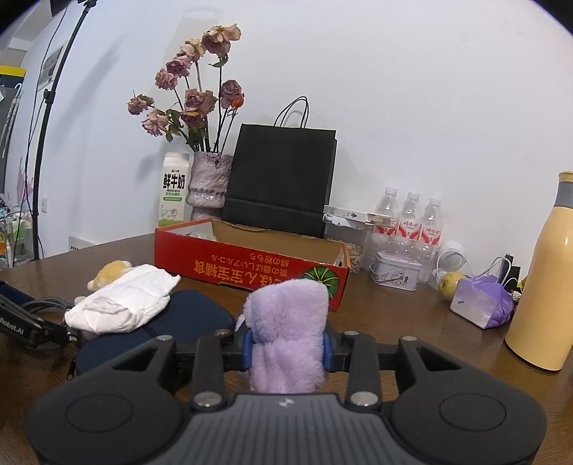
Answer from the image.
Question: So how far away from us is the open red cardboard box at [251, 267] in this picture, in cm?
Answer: 39.9 cm.

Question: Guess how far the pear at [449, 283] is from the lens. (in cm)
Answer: 49.7 cm.

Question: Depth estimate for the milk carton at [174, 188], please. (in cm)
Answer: 64.7 cm.

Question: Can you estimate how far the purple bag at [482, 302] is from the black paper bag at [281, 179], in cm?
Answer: 51.5 cm.

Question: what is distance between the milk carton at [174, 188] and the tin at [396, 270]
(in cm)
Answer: 59.0 cm.

